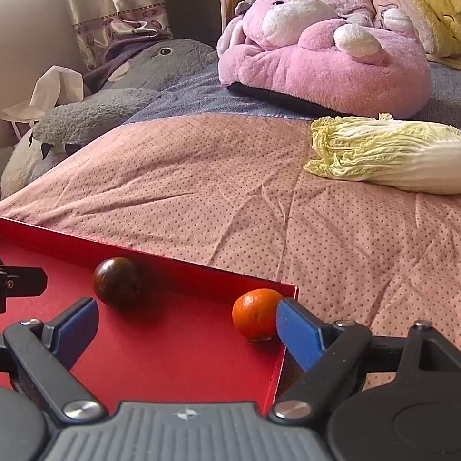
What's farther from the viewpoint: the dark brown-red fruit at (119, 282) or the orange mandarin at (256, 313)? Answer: the dark brown-red fruit
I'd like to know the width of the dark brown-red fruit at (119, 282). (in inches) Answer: approximately 1.4 inches
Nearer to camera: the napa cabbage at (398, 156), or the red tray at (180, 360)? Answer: the red tray
